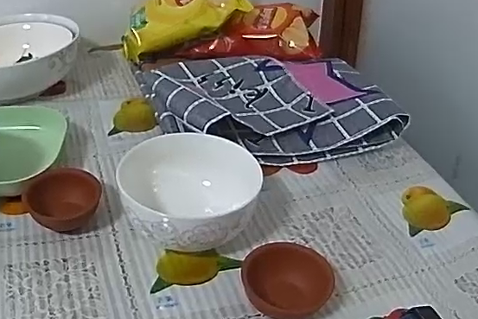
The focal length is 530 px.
Operator: Could the gripper sweep through the whole left half of the photo and hit the part of the green plate near x=28, y=134?
1) yes 2) no
Robot: 1
Operator: In which direction, right or left, would the green plate near x=28, y=134 travel across the frame if it were brought toward the middle?
1) left 2) right
Robot: 2
